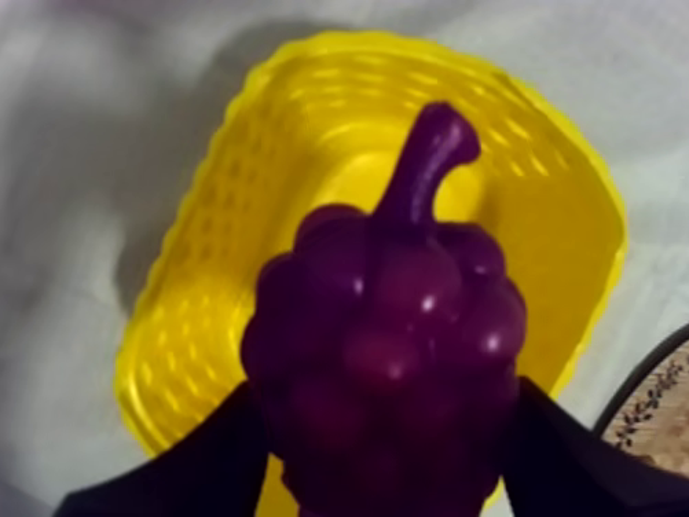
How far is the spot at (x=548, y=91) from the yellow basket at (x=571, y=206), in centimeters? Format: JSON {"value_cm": 11.2}
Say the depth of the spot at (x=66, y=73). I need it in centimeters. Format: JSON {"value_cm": 32.3}
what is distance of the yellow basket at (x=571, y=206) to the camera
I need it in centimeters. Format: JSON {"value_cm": 26.1}
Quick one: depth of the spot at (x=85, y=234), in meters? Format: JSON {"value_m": 0.336}
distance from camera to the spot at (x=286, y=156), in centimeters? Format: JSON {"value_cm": 31.1}
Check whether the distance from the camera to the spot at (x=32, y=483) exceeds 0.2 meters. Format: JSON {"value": true}
